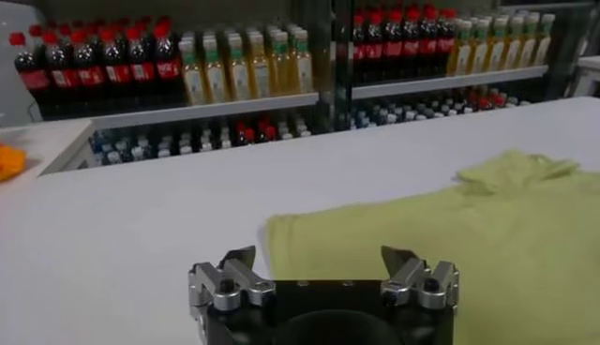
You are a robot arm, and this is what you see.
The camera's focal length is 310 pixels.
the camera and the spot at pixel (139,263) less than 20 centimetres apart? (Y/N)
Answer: N
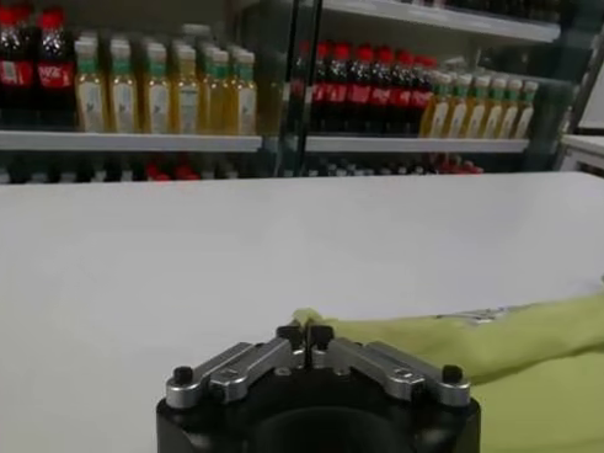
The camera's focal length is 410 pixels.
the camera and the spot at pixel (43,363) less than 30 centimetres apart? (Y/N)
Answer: Y
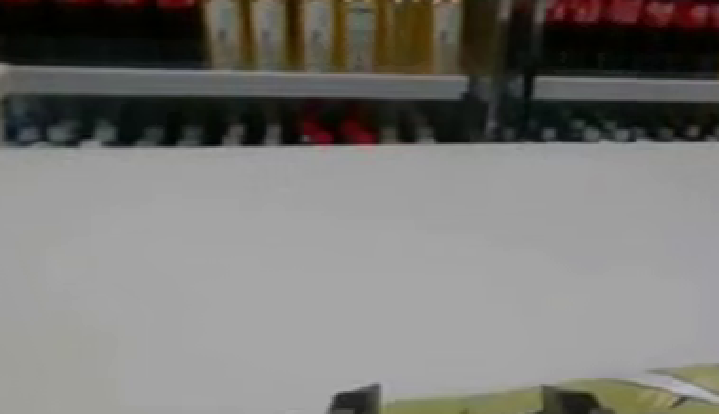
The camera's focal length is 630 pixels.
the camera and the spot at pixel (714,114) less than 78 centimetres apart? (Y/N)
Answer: N
